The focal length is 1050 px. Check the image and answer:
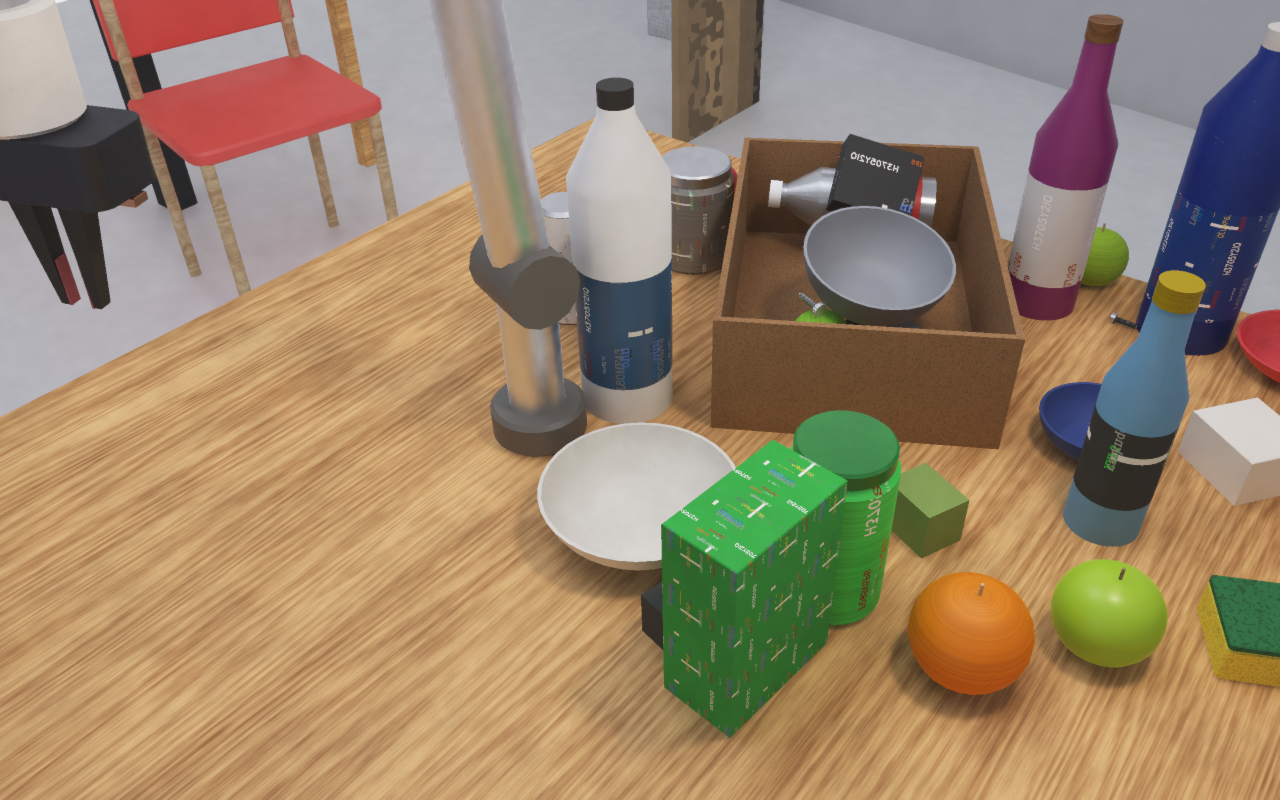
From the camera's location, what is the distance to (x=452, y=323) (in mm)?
1130

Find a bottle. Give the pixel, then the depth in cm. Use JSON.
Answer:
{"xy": [622, 262], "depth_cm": 88.0}

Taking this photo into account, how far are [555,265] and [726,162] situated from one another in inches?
14.65

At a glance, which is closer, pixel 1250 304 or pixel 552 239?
pixel 552 239

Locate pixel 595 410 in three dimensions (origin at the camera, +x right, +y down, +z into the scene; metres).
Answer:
(-0.042, 0.010, 0.992)

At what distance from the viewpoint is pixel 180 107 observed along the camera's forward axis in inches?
90.70

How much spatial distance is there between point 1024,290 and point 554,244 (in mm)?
491

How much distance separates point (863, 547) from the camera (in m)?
0.74

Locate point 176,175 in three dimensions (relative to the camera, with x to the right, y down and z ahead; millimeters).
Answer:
(-1264, -612, 2861)

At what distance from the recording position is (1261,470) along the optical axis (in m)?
0.86

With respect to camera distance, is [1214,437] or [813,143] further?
[813,143]

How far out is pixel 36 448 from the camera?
0.98 m

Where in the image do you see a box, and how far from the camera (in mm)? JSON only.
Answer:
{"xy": [1236, 449], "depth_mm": 866}

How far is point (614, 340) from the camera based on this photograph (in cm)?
92.9

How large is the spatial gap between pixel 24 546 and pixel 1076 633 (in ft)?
2.73

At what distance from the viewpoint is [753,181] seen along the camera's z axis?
1227mm

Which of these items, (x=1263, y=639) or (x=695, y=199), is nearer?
(x=1263, y=639)

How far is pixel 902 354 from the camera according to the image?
35.38 inches

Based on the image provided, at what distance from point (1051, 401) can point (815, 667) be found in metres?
0.37
